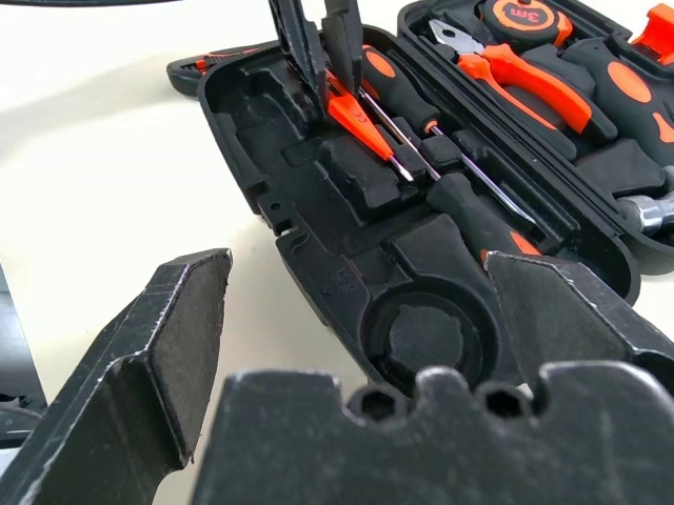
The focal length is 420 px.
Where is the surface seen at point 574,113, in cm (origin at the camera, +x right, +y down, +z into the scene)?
(14.8, -8.3, 25.2)

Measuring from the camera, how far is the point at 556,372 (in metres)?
0.057

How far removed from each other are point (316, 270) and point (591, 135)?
7.43 inches

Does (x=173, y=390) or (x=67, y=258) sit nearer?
(x=173, y=390)

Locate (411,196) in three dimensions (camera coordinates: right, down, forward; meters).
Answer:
(0.043, -0.029, 0.228)

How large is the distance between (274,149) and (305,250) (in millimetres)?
86

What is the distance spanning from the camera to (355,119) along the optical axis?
24.0 centimetres

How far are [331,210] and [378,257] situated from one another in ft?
0.137

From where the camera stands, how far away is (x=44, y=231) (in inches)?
9.34

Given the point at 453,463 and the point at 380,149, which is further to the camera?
the point at 380,149

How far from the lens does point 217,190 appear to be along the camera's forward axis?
0.254 meters

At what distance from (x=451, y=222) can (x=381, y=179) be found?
4.3 cm

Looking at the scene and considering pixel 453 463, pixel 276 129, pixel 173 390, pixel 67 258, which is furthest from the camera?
pixel 276 129

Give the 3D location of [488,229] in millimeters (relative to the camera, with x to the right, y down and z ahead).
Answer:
(76, -10, 204)

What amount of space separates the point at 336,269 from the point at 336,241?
28 mm

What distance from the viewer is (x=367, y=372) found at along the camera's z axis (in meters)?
0.169

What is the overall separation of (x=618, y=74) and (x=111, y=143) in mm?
333

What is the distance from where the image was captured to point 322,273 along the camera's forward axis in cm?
19.3

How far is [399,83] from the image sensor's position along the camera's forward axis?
0.261 m

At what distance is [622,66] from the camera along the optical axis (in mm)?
270

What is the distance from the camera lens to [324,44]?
0.249m

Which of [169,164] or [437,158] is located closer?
[437,158]

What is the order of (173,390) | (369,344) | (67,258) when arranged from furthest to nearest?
(67,258)
(369,344)
(173,390)
